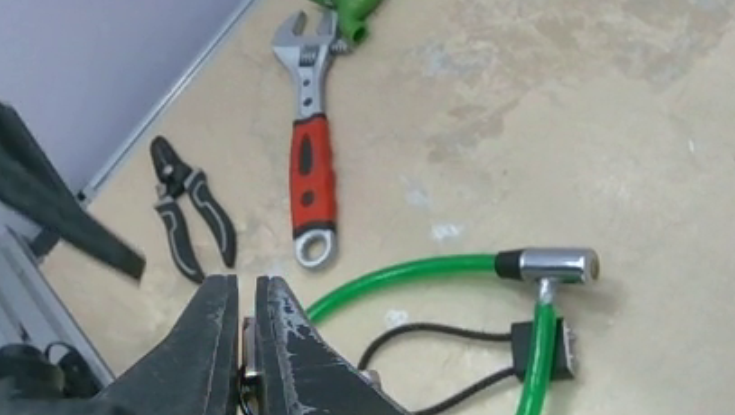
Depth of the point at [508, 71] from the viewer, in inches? Close to 23.2 inches.
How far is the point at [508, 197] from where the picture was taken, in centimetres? I'd say 54.4 centimetres.
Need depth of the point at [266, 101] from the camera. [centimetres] Close to 68.7 centimetres.
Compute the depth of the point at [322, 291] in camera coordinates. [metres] Approximately 0.572 metres.
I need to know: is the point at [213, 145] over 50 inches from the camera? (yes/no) No.
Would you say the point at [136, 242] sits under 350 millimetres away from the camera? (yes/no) No.
